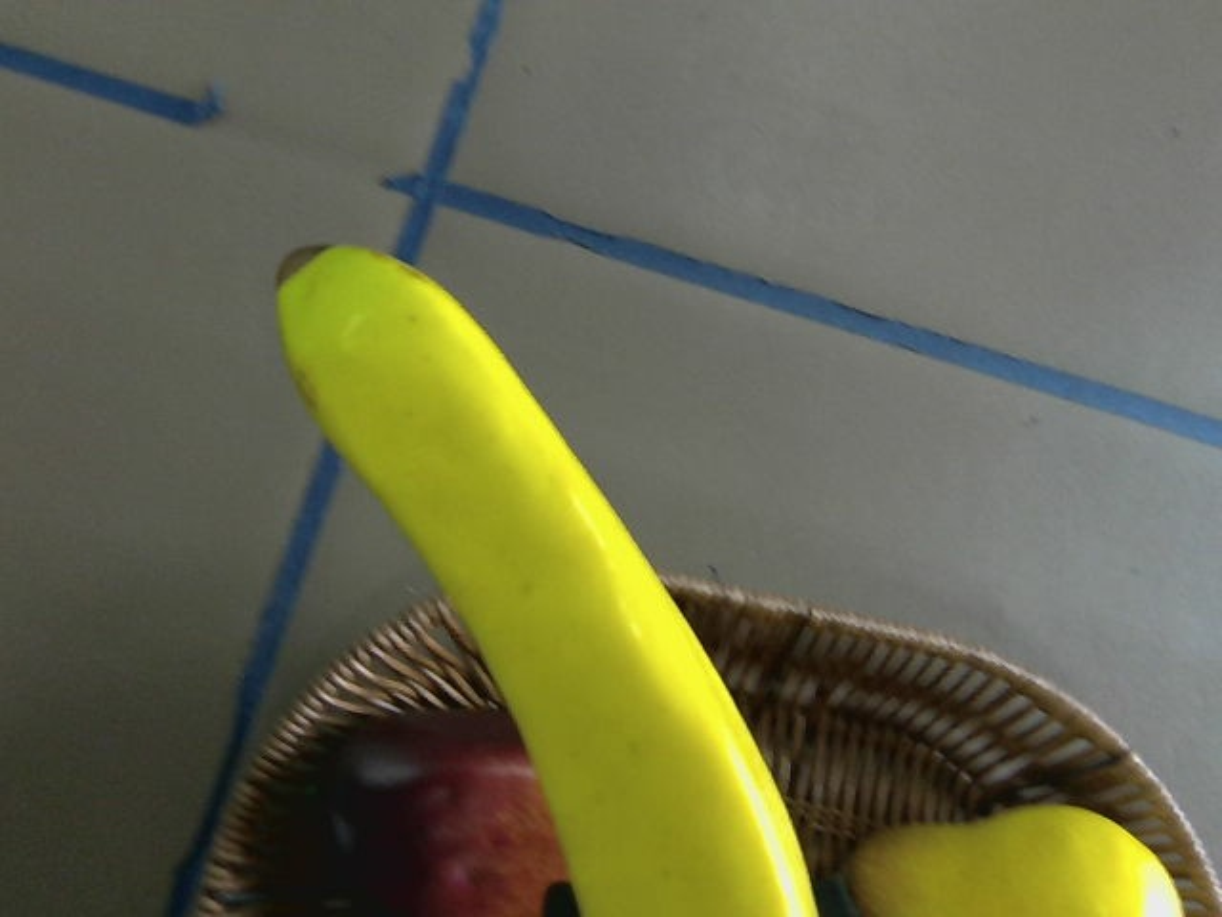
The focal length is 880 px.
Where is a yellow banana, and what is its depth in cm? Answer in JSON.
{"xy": [673, 820], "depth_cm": 12.3}
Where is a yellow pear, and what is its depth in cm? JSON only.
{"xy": [1033, 860], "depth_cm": 24.7}
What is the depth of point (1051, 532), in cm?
32.7
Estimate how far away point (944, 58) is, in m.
0.352
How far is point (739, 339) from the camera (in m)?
0.334
